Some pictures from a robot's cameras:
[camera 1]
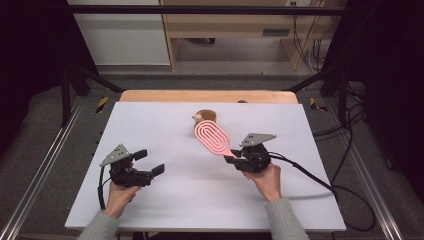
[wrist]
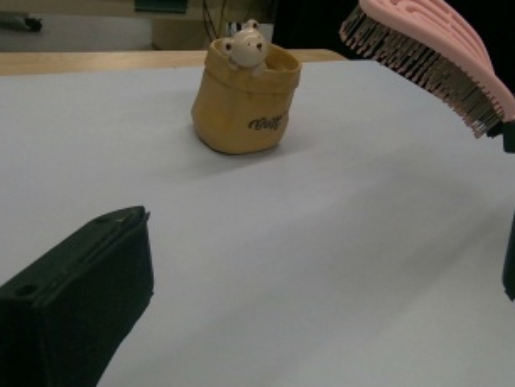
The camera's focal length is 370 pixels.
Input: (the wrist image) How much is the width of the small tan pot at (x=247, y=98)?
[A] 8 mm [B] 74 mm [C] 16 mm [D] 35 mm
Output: B
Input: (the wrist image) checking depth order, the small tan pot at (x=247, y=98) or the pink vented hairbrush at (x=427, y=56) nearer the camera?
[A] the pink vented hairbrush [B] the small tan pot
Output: A
